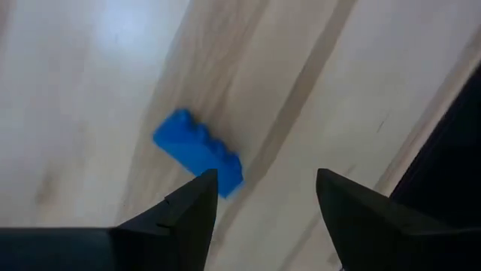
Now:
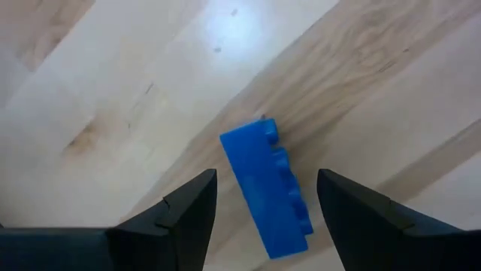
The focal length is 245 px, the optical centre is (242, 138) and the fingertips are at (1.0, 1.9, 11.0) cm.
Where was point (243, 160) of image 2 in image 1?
[179, 148]
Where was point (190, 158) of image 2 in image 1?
[140, 162]
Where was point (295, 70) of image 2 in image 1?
[184, 63]
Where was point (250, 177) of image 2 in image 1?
[189, 157]
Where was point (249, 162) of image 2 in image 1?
[183, 147]
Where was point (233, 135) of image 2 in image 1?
[162, 132]
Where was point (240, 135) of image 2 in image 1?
[167, 131]
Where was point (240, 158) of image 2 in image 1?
[176, 147]
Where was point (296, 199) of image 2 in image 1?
[223, 153]
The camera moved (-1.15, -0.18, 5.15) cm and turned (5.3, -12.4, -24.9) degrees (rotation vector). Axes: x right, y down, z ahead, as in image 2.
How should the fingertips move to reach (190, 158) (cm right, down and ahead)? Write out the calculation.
Same point in image 1: (140, 162)
Lens distortion: small
Without the rotation = (140, 162) rotated by (-5.3, 12.4, 24.9) degrees = (191, 150)
Parallax in y = 150 − 158 = -8 px, too small to triangulate
Depth ≈ 13.8 cm
Right of the camera = (x − centre x) × depth ÷ focal length = (190 − 242) × 13.8 ÷ 245 = -2.9 cm
Down from the camera = (y − centre y) × depth ÷ focal length = (158 − 138) × 13.8 ÷ 245 = 1.1 cm
From the fingertips = (right, down, depth) − fingertips = (-2.9, 1.1, 13.8) − (1.0, 1.9, 11.0) = (-3.9, -0.8, 2.8) cm
Is that point where the fingertips would close? no
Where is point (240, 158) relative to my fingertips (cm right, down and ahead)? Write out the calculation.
Same point in image 1: (176, 147)
Lens distortion: small, but the point shifts too little to triangulate reliably
Depth ≈ 10.0 cm
Right of the camera = (x − centre x) × depth ÷ focal length = (240 − 242) × 10.0 ÷ 245 = -0.1 cm
Down from the camera = (y − centre y) × depth ÷ focal length = (158 − 138) × 10.0 ÷ 245 = 0.8 cm
From the fingertips = (right, down, depth) − fingertips = (-0.1, 0.8, 10.0) − (1.0, 1.9, 11.0) = (-1.1, -1.1, -1.0) cm
Is that point where the fingertips would close? maybe
